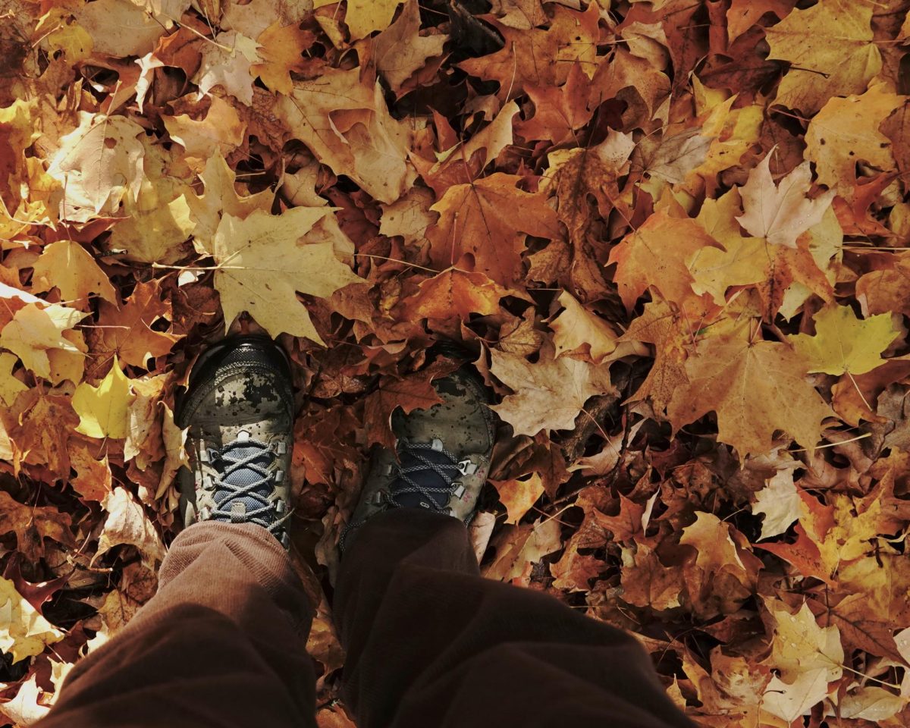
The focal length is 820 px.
[request] From this photo, how wide is the hiking boot near (240, 436)?
[reply] 11.1 centimeters
[request] How long is the maple leaf stem near (396, 261) physically?
[reply] 8.7 centimeters
[request] How far apart, point to point, are the hiking boot near (240, 436) and the boot tongue near (246, 479)?
[reply] 4.7 centimeters
